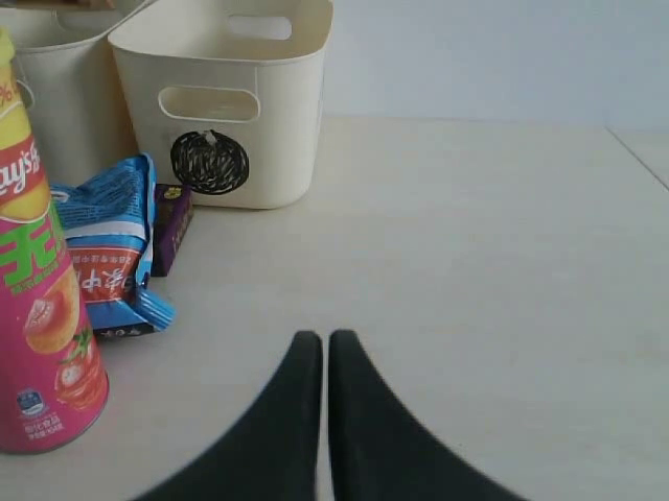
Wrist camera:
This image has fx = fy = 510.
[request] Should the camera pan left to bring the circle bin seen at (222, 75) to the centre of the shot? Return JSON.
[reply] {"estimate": "yes"}
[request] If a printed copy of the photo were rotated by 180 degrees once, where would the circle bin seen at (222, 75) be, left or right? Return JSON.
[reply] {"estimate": "right"}
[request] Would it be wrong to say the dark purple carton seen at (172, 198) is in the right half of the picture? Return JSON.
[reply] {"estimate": "yes"}
